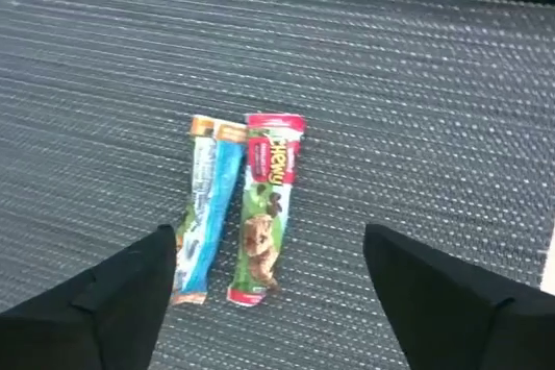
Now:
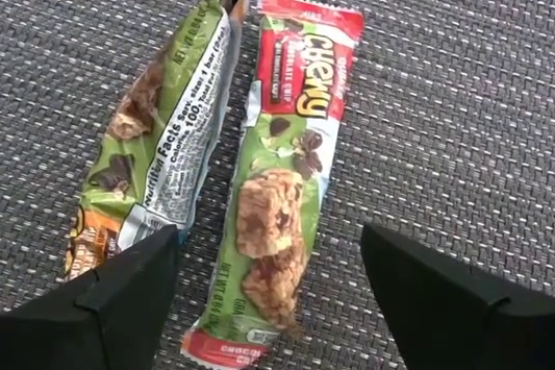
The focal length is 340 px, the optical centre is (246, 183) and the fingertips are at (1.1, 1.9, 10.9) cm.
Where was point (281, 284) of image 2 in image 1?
[263, 266]
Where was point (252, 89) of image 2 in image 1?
[247, 169]
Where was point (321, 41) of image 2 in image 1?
[278, 141]
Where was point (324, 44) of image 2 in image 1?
[280, 142]
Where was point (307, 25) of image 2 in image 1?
[272, 130]
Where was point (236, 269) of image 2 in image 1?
[244, 261]
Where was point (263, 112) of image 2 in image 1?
[253, 181]
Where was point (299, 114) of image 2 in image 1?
[269, 182]
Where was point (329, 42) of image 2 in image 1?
[283, 140]
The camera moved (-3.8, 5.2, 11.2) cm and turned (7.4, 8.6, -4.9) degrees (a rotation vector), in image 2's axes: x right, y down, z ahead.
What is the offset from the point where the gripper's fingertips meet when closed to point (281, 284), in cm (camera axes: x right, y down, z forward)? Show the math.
Same point in image 1: (263, 266)
Lens distortion: small
Without the rotation = (263, 266) rotated by (-7.4, -8.6, 4.9) degrees = (202, 314)
Shift in x = 202 - 281 = -79 px
Pixels from centre = 202 - 246 = -44 px
Depth = (focal length × move right - pixels from centre × move ahead) / shift = (340 × (-3.8) - (-44) × 11.2) / (-79) = (-1292 - (-492.8)) / (-79) = -799.2 / (-79) = 10.1 cm
Right of the camera = (x - centre x) × depth / focal length = (281 - 246) × 10.1 / 340 = 1.0 cm
Down from the camera = (y - centre y) × depth / focal length = (284 - 183) × 10.1 / 340 = 3.0 cm
From the fingertips = (right, down, depth) - fingertips = (1.0, 3.0, 10.1) - (1.1, 1.9, 10.9) = (-0.1, 1.1, -0.8) cm
Between the fingers? yes
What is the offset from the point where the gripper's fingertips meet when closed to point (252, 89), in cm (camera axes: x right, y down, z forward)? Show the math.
Same point in image 1: (247, 169)
Lens distortion: small
Without the rotation = (247, 169) rotated by (-7.4, -8.6, 4.9) degrees = (195, 211)
Shift in y = 211 - 89 = 122 px
Pixels from centre = 211 - 183 = 28 px
Depth = (focal length × move down - pixels from centre × move ahead) / shift = (340 × 5.2 - 28 × 11.2) / 122 = (1768 - 313.6) / 122 = 1454.4 / 122 = 11.9 cm
Right of the camera = (x - centre x) × depth / focal length = (252 - 246) × 11.9 / 340 = 0.2 cm
Down from the camera = (y - centre y) × depth / focal length = (89 - 183) × 11.9 / 340 = -3.3 cm
From the fingertips = (right, down, depth) - fingertips = (0.2, -3.3, 11.9) - (1.1, 1.9, 10.9) = (-0.9, -5.2, 1.0) cm
Between the fingers? no
